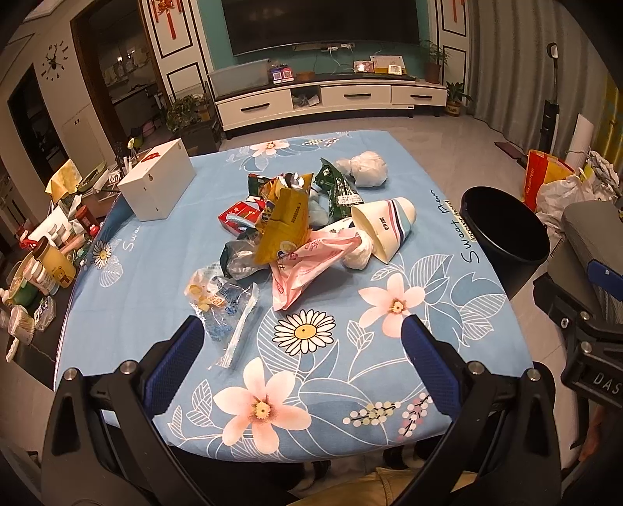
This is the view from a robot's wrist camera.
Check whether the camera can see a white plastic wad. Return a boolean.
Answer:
true
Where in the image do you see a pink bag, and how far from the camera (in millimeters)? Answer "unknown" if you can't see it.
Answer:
(308, 265), 266 millimeters
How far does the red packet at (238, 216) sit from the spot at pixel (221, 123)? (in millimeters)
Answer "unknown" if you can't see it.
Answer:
1775 millimeters
